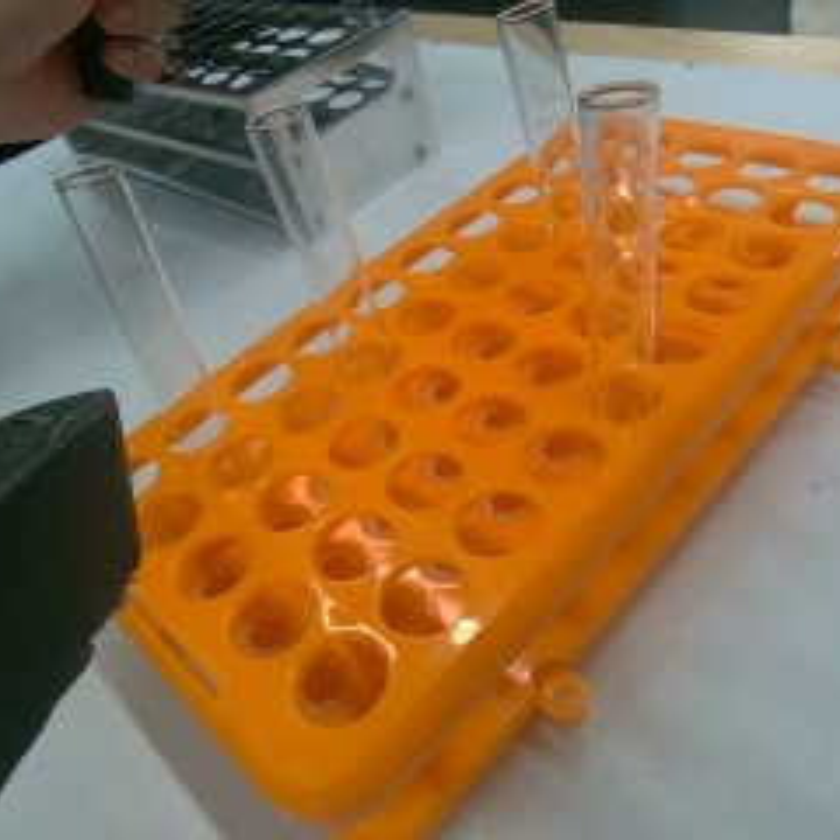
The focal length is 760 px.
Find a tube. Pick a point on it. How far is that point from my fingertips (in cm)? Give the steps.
Where the fingertips would meet: pixel (514, 464), depth ≈ 11.2 cm
Tube: pixel (621, 103), depth ≈ 14.3 cm
Forward = object depth - fingertip depth = 14.3 - 11.2 = 3.1 cm
Right of the fingertips ≈ 2.3 cm
Down from the fingertips ≈ -6.6 cm
Total distance = sqrt(forward^2 + right^2 + down^2) = sqrt(3.1^2 + 2.3^2 + (-6.6)^2) = 7.6 cm
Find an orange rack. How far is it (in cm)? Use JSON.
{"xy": [411, 530], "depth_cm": 16.4}
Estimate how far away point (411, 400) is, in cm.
20.0
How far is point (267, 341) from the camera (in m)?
0.226
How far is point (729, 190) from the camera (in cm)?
23.9
